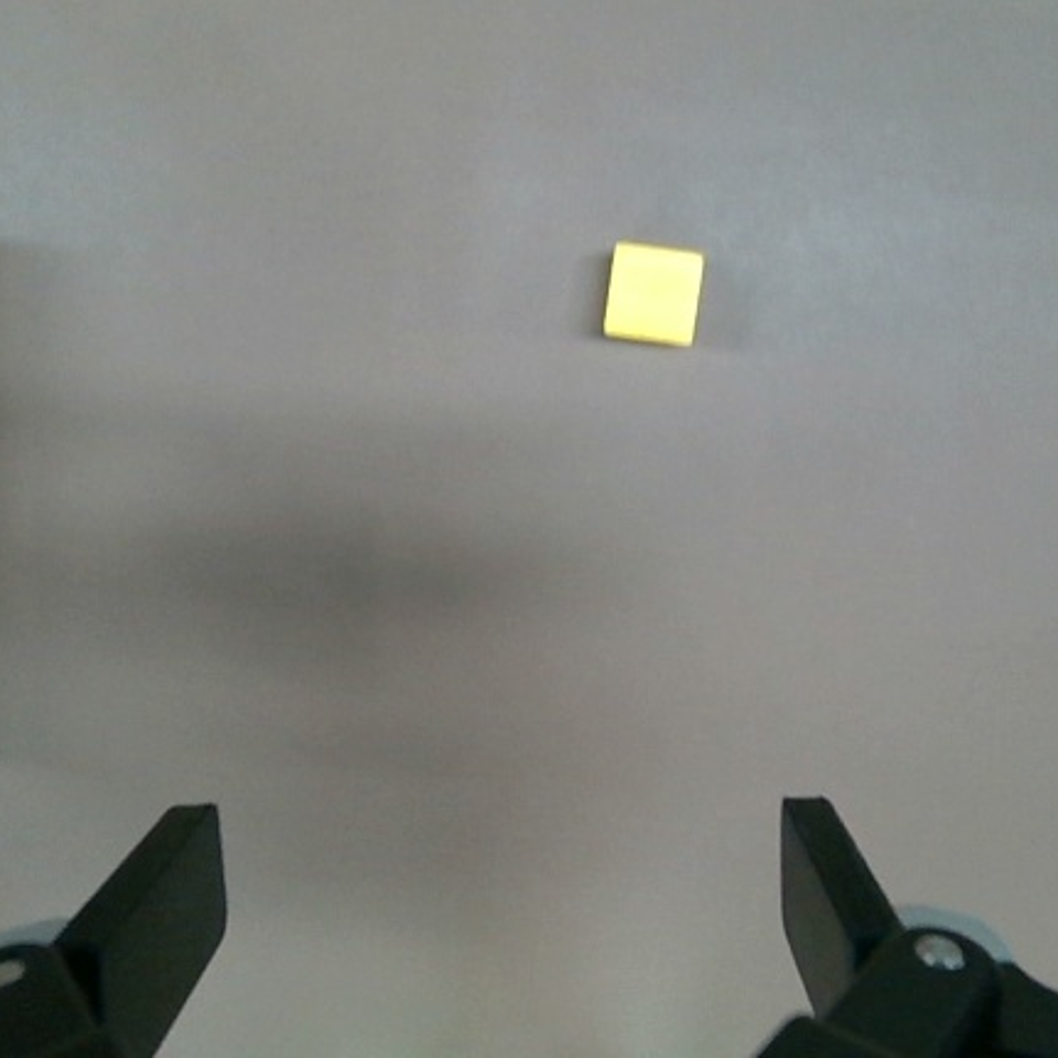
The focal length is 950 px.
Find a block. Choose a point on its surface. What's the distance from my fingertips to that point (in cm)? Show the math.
Where the fingertips would meet: at (503, 818), depth ≈ 16.4 cm
Block: at (654, 293), depth ≈ 52.9 cm
Ahead = object depth − fingertip depth = 52.9 − 16.4 = 36.5 cm
Right of the fingertips ≈ 6.0 cm
Down from the fingertips ≈ -15.9 cm
Distance = √(ahead² + right² + down²) = √(36.5² + 6.0² + (-15.9)²) = 40.3 cm
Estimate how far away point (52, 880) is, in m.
0.66
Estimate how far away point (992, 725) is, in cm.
60.4
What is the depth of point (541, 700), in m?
0.62
